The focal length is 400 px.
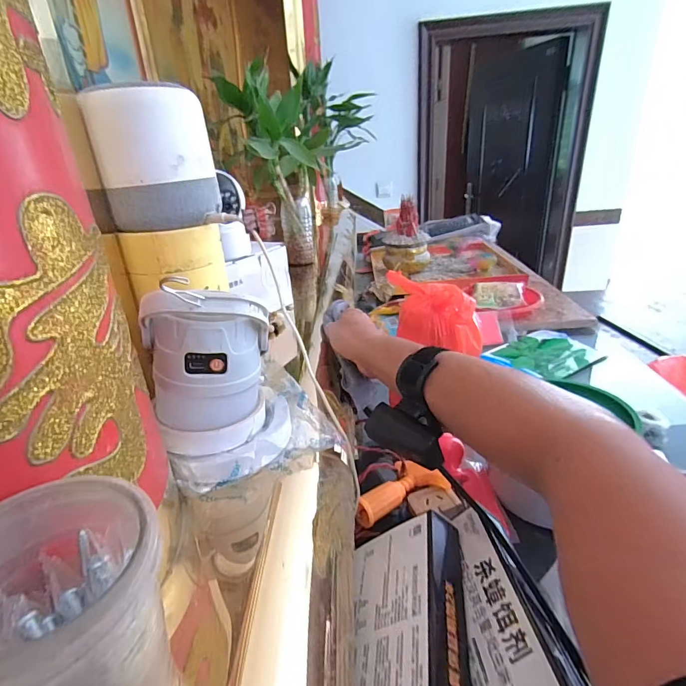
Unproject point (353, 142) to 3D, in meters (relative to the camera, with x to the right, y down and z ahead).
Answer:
(0.037, -0.689, 1.376)

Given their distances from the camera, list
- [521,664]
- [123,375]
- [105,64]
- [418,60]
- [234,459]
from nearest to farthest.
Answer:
1. [123,375]
2. [521,664]
3. [234,459]
4. [105,64]
5. [418,60]

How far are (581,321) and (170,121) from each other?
78.1 cm

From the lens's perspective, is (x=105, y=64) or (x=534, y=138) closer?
(x=105, y=64)

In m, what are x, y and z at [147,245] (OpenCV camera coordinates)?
(-0.150, -0.075, 0.308)

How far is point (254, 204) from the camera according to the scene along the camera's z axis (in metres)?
1.673

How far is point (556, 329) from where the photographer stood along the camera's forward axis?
2.554 feet

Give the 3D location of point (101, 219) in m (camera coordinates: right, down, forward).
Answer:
(-0.176, -0.090, 0.292)

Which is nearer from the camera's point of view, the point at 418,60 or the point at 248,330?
the point at 248,330

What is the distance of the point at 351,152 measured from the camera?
88.90 inches

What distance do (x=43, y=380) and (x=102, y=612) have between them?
0.275ft

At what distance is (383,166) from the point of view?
2241 mm

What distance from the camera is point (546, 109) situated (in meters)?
2.284

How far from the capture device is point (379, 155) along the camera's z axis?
2219 mm

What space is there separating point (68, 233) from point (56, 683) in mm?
148

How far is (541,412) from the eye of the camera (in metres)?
0.253

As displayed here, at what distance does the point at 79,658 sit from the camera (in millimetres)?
110

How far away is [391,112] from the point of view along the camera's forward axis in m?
2.154

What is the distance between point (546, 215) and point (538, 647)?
2656mm

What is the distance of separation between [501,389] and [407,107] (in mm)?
2213

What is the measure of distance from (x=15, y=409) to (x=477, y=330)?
493 millimetres

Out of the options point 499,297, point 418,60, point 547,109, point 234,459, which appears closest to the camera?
point 234,459

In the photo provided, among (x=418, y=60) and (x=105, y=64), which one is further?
(x=418, y=60)
